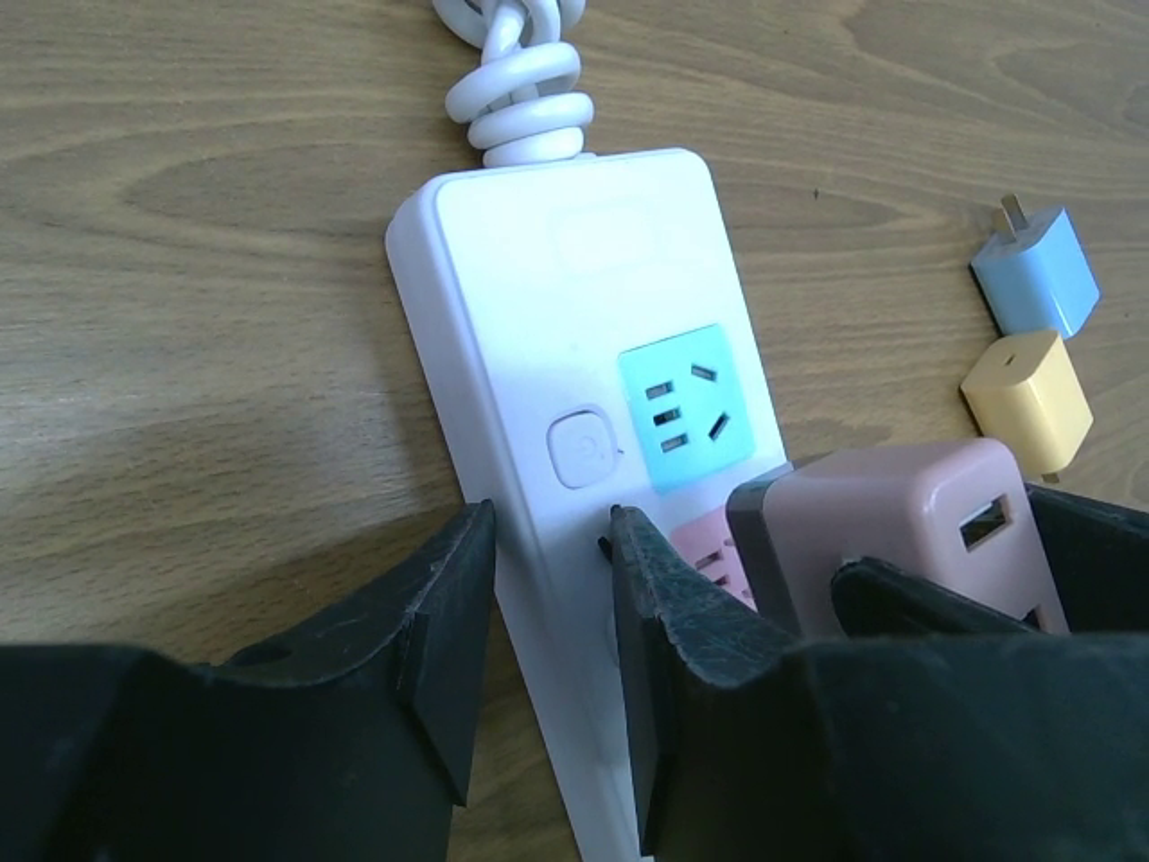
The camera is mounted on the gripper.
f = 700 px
Operator: 30 millimetres wide hole, the blue plug @ column 1034, row 277 pass or not
Robot: no
Operator: Which object lies further away from the lens, the blue plug @ column 1034, row 277 or the power strip @ column 571, row 295?
Robot: the blue plug
Operator: dist the blue plug @ column 1034, row 277 to the power strip @ column 571, row 295 in millimeters?
Robot: 219 millimetres
